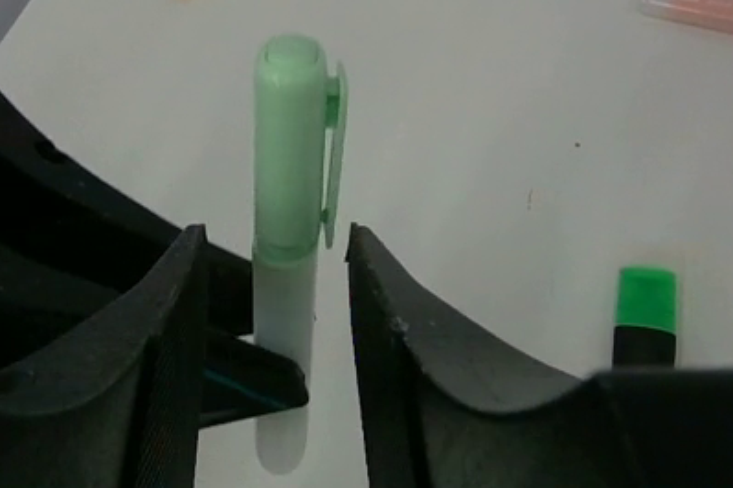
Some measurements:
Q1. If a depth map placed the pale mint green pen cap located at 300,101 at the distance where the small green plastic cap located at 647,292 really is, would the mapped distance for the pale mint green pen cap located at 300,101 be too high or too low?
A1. Too high

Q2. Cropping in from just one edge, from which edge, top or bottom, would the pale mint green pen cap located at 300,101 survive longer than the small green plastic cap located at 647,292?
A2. Bottom

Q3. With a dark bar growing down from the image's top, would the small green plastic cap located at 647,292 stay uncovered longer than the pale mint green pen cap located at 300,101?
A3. Yes

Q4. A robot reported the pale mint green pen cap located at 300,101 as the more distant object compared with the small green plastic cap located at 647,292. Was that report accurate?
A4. No

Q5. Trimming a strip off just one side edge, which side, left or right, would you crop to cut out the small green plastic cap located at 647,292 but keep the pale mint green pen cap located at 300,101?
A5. Right

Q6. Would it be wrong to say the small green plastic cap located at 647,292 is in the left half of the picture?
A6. Yes

